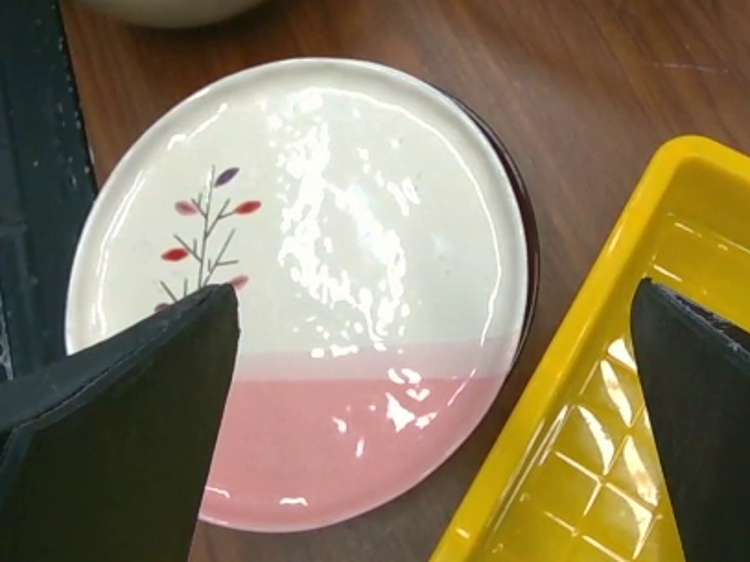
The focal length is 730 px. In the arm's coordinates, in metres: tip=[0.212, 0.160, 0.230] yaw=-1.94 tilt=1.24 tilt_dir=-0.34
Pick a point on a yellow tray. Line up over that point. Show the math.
Yellow tray: at (561, 550)
Where the gripper would land: (470, 389)
Error right in the picture ≈ 0.035 m
Error up in the picture ≈ -0.064 m
Picture right, in the arm's axes = (cos(yaw), sin(yaw)) = (cos(-1.94), sin(-1.94)) = (-0.361, -0.933)
Picture up, in the arm's axes = (-sin(yaw), cos(yaw)) = (0.933, -0.361)
Move = error right × picture right + error up × picture up = 0.035 × (-0.361, -0.933) + (-0.064) × (0.933, -0.361) = (-0.072, -0.010) m
Target = tip + move = (0.212, 0.160) + (-0.072, -0.010) = (0.140, 0.150) m
Length of the move = √((-0.072)² + (-0.010)²) = 0.073 m
Lined up before the move (within 0.02 m)? 0.073 ≥ 0.02, so no
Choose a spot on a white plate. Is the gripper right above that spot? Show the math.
White plate: at (332, 187)
Where the gripper would land: (470, 389)
Error right in the picture ≈ -0.062 m
Error up in the picture ≈ 0.091 m
Picture right, in the arm's axes = (cos(yaw), sin(yaw)) = (cos(-1.94), sin(-1.94)) = (-0.361, -0.933)
Picture up, in the arm's axes = (-sin(yaw), cos(yaw)) = (0.933, -0.361)
Move = error right × picture right + error up × picture up = -0.062 × (-0.361, -0.933) + 0.091 × (0.933, -0.361) = (0.107, 0.025) m
Target = tip + move = (0.212, 0.160) + (0.107, 0.025) = (0.319, 0.185) m
Length of the move = √(0.107² + 0.025²) = 0.110 m
Lined up (within 0.02 m)? 0.110 ≥ 0.02, so no
